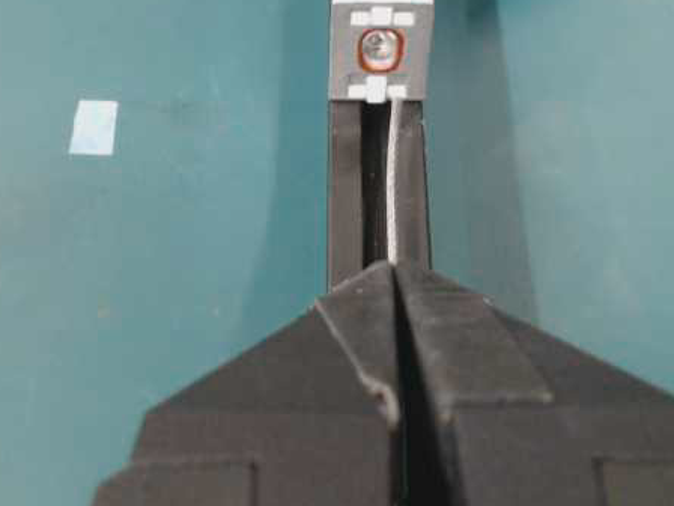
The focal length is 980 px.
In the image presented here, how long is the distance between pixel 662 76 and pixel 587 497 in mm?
212

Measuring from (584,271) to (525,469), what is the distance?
158 mm

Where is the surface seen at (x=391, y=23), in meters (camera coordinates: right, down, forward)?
(0.011, -0.044, 0.188)

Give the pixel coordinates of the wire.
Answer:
[393, 176]

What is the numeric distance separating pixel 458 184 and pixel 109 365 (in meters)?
0.09

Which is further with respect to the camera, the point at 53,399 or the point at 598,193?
the point at 598,193

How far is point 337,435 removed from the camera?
0.08 m

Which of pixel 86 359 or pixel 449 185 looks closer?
pixel 86 359

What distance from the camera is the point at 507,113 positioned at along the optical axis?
25.5 cm

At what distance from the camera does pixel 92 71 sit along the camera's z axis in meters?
0.26

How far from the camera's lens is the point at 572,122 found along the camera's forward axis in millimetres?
254

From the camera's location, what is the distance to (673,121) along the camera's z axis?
0.833 feet

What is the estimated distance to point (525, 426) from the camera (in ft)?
0.27

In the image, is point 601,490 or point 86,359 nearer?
point 601,490

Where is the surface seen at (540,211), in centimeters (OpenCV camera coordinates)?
(5.0, -1.0, 23.8)

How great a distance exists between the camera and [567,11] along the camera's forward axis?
27.7 cm

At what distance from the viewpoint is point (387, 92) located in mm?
205

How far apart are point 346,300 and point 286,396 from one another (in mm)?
39
